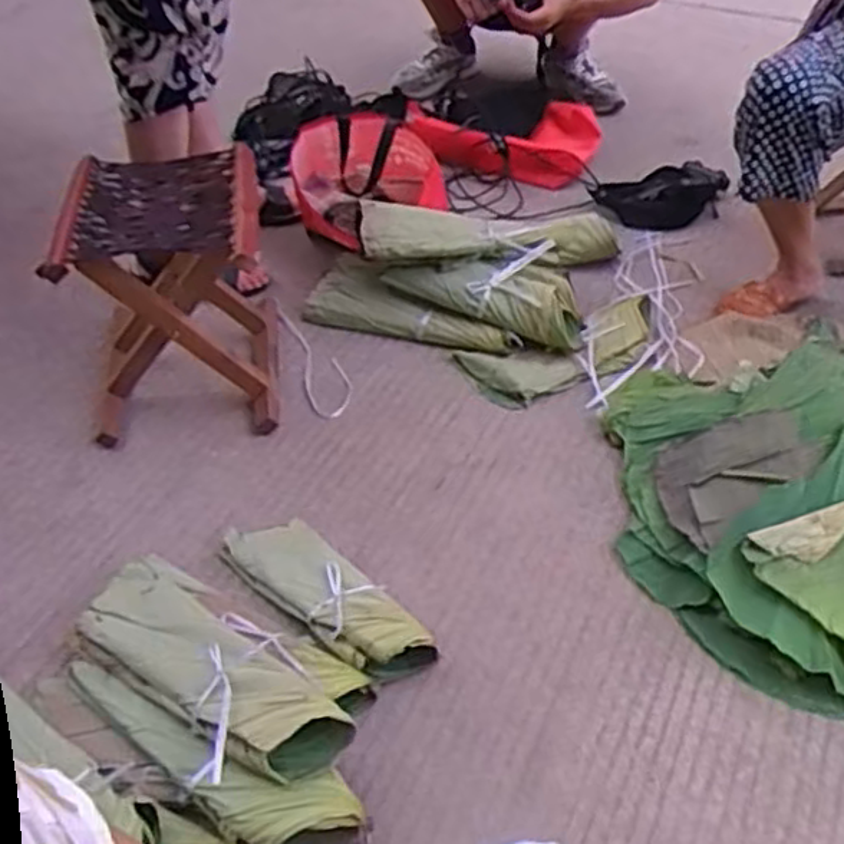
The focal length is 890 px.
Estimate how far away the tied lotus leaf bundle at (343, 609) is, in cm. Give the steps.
Edge pixels: (243, 531), (411, 673)
True size ≈ 27.5 cm
Size in the image = sqrt((411 - 243)^2 + (673 - 531)^2) = 220 px
Depth = focal length * true size / size in the image = 890 * 27.5 / 220 = 111.2 cm
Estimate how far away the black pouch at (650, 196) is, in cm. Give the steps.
Edge pixels: (598, 205), (725, 172)
True size ≈ 27.3 cm
Size in the image = sqrt((725 - 598)^2 + (205 - 172)^2) = 131 px
Depth = focal length * true size / size in the image = 890 * 27.3 / 131 = 185.5 cm
